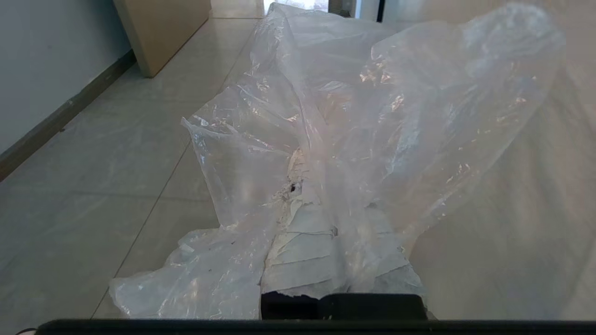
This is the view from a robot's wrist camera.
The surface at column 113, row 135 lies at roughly 1.25 m from the camera.
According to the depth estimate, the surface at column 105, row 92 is 1.50 m from the camera.
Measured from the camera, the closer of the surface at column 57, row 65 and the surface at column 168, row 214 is the surface at column 168, row 214.
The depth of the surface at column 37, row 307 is 0.74 m.
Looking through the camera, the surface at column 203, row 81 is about 1.58 m away.
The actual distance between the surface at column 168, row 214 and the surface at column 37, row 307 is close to 0.37 m.
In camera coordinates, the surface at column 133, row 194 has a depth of 1.00 m.
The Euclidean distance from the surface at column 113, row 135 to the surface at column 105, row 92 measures 0.41 m.
